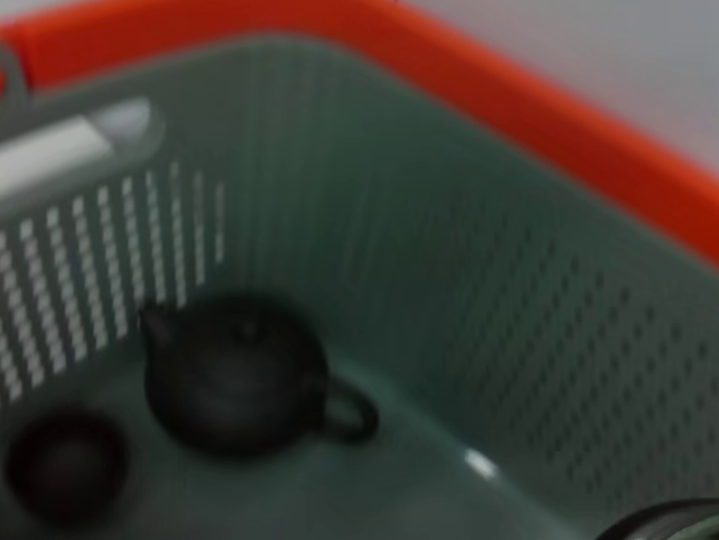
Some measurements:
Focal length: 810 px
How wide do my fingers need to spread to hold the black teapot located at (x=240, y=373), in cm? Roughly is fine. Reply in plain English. The span of the black teapot located at (x=240, y=373) from edge to edge is 8 cm.
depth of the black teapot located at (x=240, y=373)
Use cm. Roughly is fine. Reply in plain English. The black teapot located at (x=240, y=373) is at a depth of 34 cm.
